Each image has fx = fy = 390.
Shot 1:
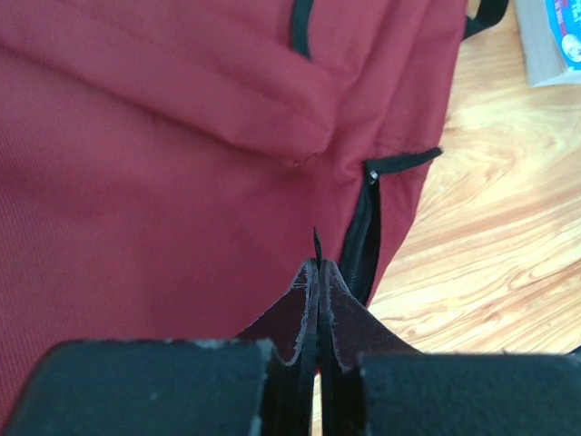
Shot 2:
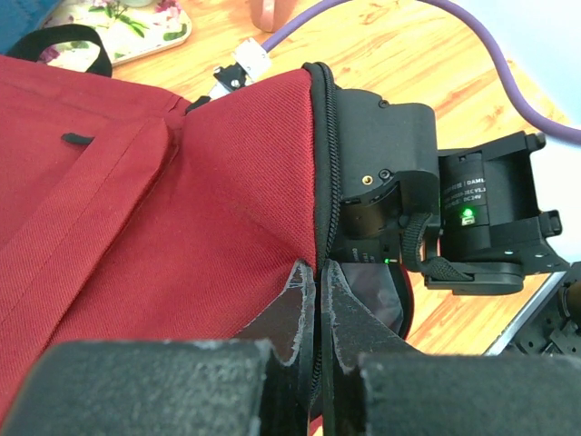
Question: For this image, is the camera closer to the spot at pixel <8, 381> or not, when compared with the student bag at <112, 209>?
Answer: Yes

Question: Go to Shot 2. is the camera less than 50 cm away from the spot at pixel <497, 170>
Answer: Yes

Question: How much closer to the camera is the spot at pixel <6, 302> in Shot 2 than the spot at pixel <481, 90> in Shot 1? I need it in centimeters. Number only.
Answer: 5.5

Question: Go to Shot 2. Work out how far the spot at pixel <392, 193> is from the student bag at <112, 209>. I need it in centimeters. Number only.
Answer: 17.4

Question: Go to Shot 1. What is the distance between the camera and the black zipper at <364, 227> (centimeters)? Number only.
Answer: 20.7

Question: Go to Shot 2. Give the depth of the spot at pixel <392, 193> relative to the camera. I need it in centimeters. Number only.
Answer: 16.0

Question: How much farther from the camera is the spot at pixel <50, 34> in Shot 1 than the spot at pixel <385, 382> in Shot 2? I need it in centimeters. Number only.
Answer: 14.0

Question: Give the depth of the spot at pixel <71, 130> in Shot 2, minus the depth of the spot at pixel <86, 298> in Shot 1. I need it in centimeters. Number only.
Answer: 13.1

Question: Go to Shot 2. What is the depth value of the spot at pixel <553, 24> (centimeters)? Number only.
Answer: 56.3

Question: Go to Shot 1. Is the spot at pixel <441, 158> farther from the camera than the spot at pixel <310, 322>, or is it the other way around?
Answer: spot at pixel <441, 158>

